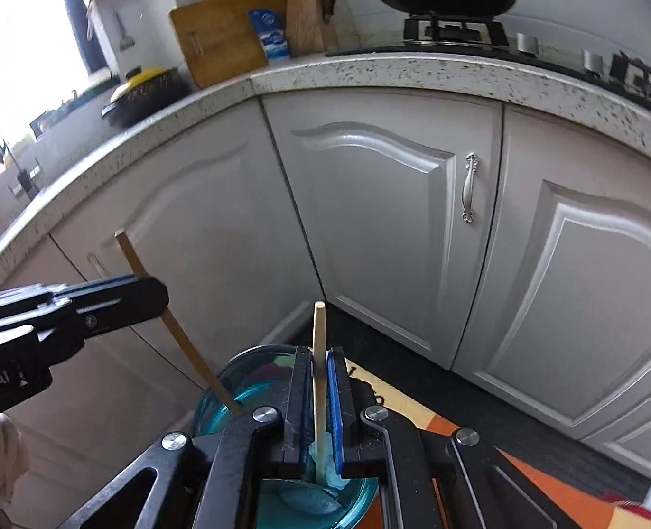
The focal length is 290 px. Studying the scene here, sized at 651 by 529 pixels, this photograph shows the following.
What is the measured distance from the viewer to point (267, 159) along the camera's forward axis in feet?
1.951

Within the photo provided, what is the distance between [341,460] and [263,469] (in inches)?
0.82

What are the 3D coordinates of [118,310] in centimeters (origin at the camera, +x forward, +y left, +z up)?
(9.5, 8.2, -1.7)

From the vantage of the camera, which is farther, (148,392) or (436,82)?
(148,392)

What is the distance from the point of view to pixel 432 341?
673 millimetres

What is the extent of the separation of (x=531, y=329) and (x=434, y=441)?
487 millimetres

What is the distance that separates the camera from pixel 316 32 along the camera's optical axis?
0.642 m

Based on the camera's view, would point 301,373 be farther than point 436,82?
No

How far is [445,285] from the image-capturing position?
517 millimetres

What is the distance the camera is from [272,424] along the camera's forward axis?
0.071 meters

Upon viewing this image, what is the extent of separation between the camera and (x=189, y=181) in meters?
0.481

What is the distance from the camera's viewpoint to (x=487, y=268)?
421mm

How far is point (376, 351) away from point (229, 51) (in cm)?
97.1

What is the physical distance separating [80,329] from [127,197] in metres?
0.427

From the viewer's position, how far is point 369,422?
0.073m

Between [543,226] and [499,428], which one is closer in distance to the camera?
[543,226]

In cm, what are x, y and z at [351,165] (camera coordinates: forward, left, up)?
(48.9, -4.7, 17.2)

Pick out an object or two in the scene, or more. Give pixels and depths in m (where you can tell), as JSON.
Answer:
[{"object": "orange patterned cloth", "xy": [545, 480]}, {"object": "bowl", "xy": [220, 396], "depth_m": 0.153}, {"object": "pale stick", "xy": [319, 373], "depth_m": 0.110}, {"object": "brown handle", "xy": [181, 335]}]
